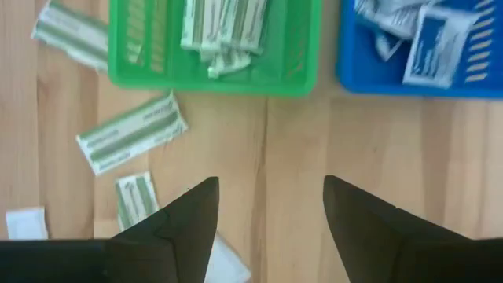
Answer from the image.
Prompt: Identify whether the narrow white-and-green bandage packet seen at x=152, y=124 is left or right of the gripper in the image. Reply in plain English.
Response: With the gripper as reference, the narrow white-and-green bandage packet seen at x=152, y=124 sits to the left.

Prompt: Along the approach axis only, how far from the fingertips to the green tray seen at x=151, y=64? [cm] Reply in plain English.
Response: In the pointing direction, the distance still to close between the jaws and the green tray seen at x=151, y=64 is 8.4 centimeters.

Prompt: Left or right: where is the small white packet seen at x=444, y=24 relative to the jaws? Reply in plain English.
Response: To bring the tool in line with the small white packet seen at x=444, y=24, nudge it right.

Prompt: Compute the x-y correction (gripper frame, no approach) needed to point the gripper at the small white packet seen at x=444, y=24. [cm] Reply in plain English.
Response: To center the small white packet seen at x=444, y=24 on the tool axis, the gripper moves 11.8 centimeters right and 7.0 centimeters up.

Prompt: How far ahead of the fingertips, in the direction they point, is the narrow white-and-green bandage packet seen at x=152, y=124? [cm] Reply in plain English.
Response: The fingertips would come level with the narrow white-and-green bandage packet seen at x=152, y=124 after a forward move of 9.5 centimeters.

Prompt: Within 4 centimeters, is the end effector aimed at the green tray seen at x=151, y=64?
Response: No.

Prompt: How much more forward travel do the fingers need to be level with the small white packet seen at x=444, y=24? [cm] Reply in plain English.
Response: Moving straight along its axis, the tool tip reaches the level of the small white packet seen at x=444, y=24 after 9.0 centimeters.

